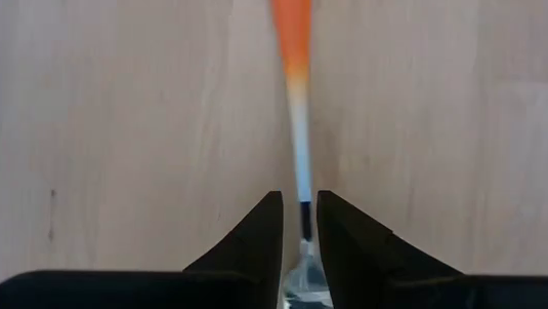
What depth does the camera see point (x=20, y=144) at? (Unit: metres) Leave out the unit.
0.134
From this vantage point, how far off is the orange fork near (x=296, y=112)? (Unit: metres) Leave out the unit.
0.125
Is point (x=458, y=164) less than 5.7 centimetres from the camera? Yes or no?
no
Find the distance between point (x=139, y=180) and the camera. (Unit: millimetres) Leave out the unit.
130
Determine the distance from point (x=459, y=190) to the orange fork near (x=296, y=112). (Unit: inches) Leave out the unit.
2.6
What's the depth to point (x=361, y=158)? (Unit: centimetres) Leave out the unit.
12.5
